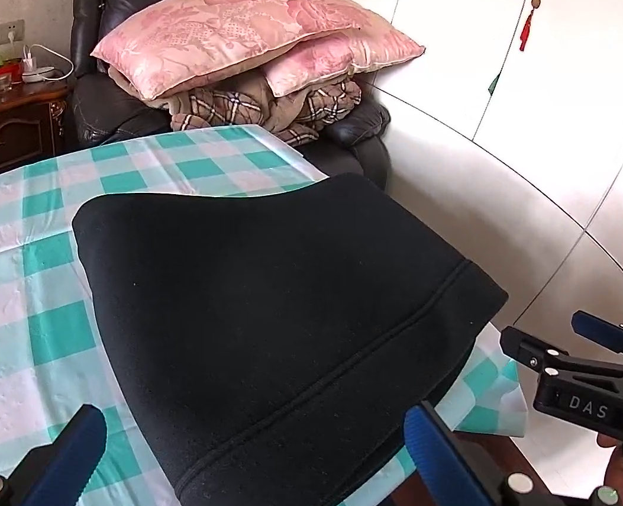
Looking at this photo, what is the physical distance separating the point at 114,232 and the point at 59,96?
2.650 ft

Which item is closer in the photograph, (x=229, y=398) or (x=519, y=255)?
(x=229, y=398)

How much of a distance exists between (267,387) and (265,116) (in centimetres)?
76.9

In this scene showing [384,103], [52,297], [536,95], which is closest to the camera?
[52,297]

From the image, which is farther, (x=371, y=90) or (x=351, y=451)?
(x=371, y=90)

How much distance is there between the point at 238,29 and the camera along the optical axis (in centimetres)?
67.2

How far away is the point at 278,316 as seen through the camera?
24.8 centimetres

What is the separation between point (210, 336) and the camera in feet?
0.72

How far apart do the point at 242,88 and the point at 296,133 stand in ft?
0.62

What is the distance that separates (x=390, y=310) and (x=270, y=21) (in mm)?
703

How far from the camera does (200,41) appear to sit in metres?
0.66

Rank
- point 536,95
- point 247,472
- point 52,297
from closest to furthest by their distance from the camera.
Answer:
1. point 247,472
2. point 52,297
3. point 536,95

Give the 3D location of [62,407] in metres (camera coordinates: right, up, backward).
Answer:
(-0.168, -0.101, -0.189)

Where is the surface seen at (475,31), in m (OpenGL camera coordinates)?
(0.519, 0.684, -0.882)

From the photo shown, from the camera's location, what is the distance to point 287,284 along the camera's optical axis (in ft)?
0.90

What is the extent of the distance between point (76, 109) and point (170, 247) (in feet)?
2.50

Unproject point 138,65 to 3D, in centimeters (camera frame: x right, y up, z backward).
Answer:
(-37.1, 44.9, -69.3)

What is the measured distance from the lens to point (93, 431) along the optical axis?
0.259ft

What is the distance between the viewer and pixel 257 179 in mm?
503

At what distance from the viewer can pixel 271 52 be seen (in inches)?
28.50

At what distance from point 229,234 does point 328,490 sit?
0.691 feet

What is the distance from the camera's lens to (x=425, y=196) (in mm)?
1212
